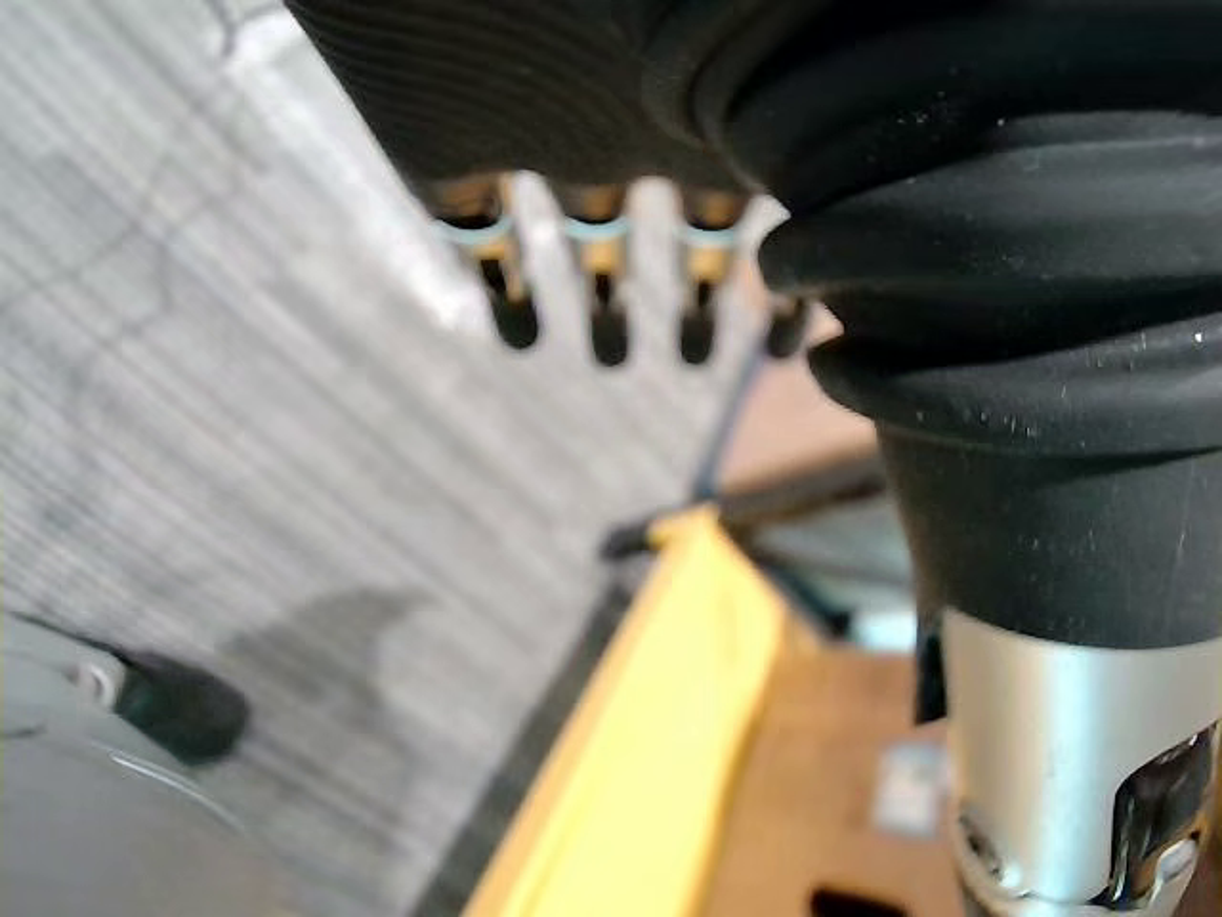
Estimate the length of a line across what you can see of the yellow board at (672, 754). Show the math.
Actual size ≈ 15.9 cm
Edges: (577, 707), (733, 784)
Apparent size = √((733 - 577)² + (784 - 707)²) = 174 px
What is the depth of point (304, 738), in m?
0.505
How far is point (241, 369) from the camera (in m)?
0.544
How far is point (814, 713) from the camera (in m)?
0.518
